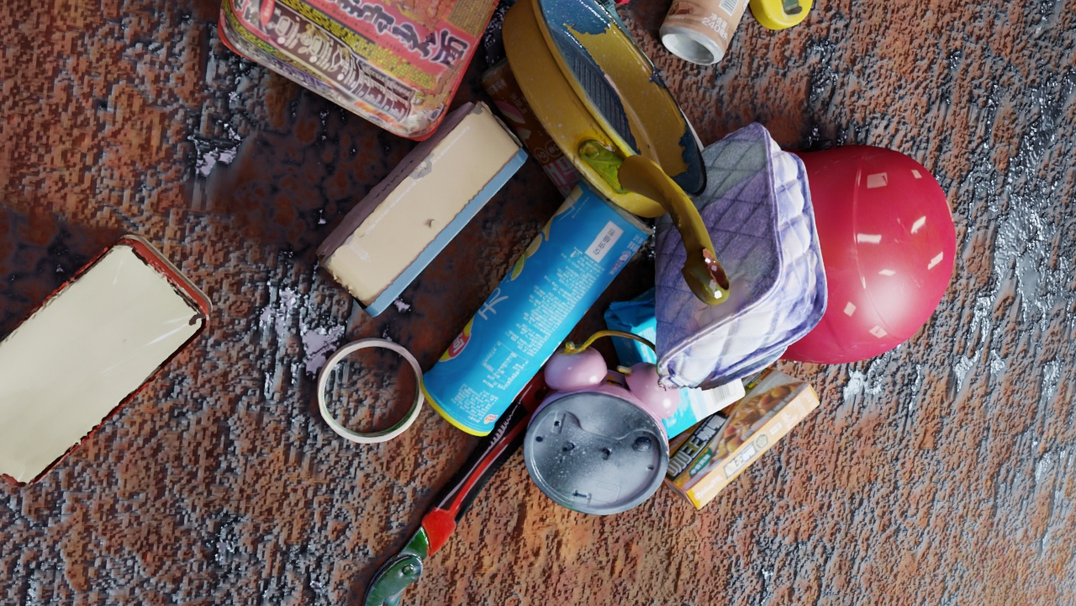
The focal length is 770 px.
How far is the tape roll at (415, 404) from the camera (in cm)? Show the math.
Edge pixels: (316, 391), (422, 391)
Real span across the line of sight ≈ 8.6 cm
Span in the image = 422 - 316 = 106 px
Distance from the camera = focal length * real span / span in the image = 770 * 8.6 / 106 = 62.5 cm
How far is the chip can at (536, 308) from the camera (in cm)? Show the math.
Edge pixels: (616, 207), (443, 418)
Real span across the line of sight ≈ 21.3 cm
Span in the image = sqrt((616 - 443)^2 + (418 - 207)^2) = 273 px
Distance from the camera = focal length * real span / span in the image = 770 * 21.3 / 273 = 60.1 cm
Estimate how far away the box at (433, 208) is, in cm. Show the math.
Edge pixels: (341, 286), (504, 124)
Real span across the line of sight ≈ 17.3 cm
Span in the image = sqrt((504 - 341)^2 + (286 - 124)^2) = 230 px
Distance from the camera = focal length * real span / span in the image = 770 * 17.3 / 230 = 57.9 cm
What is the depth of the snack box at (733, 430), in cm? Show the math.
Edge pixels: (672, 488), (798, 378)
Real span across the line of sight ≈ 15.5 cm
Span in the image = sqrt((798 - 672)^2 + (488 - 378)^2) = 167 px
Distance from the camera = focal length * real span / span in the image = 770 * 15.5 / 167 = 71.5 cm
